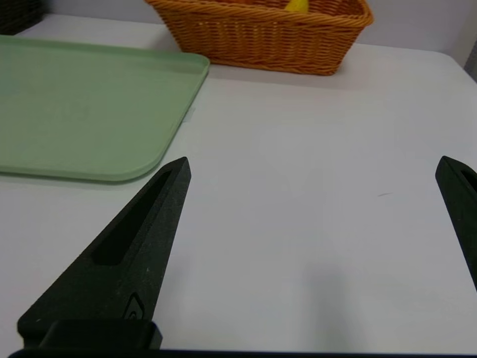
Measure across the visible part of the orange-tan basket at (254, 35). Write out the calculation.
True size ≈ 24.3 cm
Opposite edges: (174, 37), (356, 37)
Apparent size = 356 − 174 = 182 px
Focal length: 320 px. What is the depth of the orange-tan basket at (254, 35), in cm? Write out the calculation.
Depth = focal length × true size / apparent size = 320 × 24.3 / 182 = 42.7 cm
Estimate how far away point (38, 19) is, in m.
0.541
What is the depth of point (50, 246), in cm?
21.7
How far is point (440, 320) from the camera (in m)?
0.200
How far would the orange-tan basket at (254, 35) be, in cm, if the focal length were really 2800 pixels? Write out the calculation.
Depth = focal length × true size / apparent size = 2800 × 24.3 / 182 = 373.8 cm
